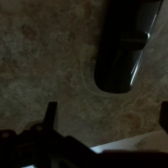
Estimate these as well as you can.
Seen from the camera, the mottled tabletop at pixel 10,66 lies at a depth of 19 cm.
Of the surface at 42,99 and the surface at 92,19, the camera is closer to the surface at 92,19.
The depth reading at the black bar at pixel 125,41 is 19 cm.
